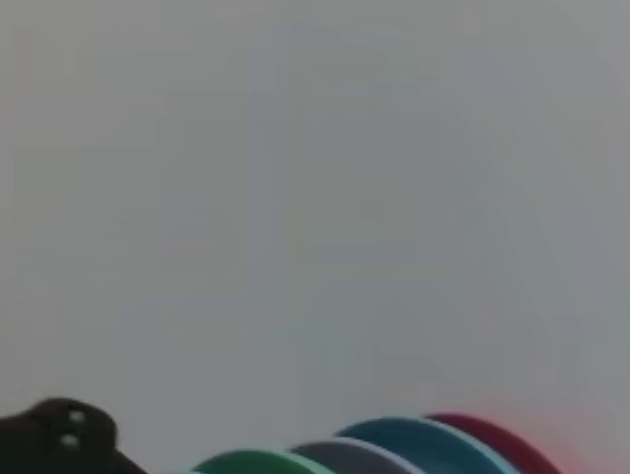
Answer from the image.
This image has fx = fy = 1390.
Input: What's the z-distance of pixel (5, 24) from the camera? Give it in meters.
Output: 0.817 meters
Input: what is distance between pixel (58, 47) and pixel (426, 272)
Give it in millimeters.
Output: 282 millimeters
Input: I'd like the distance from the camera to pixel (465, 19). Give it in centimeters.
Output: 58.9 centimeters
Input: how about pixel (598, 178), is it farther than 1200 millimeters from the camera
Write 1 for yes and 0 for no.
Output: 0
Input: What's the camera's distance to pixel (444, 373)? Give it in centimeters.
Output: 61.6 centimeters
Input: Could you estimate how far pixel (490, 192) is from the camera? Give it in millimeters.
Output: 588 millimeters
